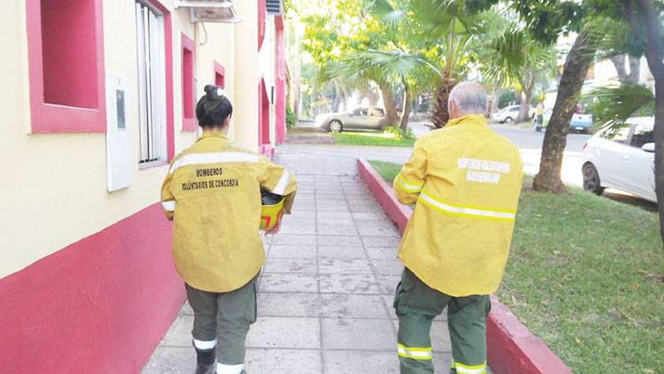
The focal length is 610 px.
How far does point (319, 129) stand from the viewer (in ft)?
95.1

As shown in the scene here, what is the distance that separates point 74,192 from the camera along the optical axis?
2652 millimetres

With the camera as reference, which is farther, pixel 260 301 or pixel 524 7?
pixel 524 7

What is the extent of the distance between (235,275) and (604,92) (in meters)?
4.68

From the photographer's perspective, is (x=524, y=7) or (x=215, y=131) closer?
(x=215, y=131)

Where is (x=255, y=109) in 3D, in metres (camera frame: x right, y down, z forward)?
(-0.99, -0.99, 7.80)

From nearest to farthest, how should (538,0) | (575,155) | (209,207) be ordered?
(209,207) → (538,0) → (575,155)

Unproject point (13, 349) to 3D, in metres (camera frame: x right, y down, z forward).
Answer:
(-1.12, 0.57, 2.13)

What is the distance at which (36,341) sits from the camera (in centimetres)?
231

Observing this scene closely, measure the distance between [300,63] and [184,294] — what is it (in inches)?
1725

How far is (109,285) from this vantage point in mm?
3074

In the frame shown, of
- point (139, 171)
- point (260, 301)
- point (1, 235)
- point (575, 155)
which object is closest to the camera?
point (1, 235)

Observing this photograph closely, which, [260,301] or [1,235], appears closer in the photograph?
[1,235]

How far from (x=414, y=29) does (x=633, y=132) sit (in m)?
4.10

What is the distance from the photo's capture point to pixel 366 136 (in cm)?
2366

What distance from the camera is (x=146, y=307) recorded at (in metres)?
3.76

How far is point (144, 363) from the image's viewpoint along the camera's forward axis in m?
3.75

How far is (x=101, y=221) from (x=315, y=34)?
2089 centimetres

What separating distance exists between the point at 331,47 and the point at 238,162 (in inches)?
801

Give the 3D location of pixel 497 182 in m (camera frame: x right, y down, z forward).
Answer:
(0.80, -0.02, 2.92)

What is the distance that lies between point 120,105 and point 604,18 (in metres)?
5.00

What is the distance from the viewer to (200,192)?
2998mm

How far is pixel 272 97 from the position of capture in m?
17.0
